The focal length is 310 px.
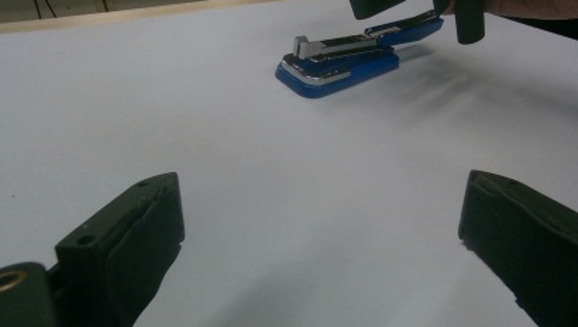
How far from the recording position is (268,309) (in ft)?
0.45

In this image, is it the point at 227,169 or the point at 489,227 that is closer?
the point at 489,227

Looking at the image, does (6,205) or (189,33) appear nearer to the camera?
(6,205)

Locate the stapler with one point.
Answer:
(340, 59)

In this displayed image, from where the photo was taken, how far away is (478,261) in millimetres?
164

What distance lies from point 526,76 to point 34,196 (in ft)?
1.52

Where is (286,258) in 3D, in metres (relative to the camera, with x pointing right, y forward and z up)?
(-0.001, 0.154, -0.048)

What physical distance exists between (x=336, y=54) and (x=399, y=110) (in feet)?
0.25

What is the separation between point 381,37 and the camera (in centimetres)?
30.2

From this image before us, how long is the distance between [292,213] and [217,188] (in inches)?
1.86

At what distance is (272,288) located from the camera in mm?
143

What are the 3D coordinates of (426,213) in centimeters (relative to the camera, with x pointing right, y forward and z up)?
(8.3, 18.5, -3.0)

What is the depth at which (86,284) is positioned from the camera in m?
0.06

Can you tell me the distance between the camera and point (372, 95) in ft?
0.92

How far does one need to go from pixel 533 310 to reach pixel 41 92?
308mm

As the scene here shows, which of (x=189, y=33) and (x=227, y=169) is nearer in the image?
(x=227, y=169)

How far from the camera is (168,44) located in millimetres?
313

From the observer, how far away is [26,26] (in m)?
0.36
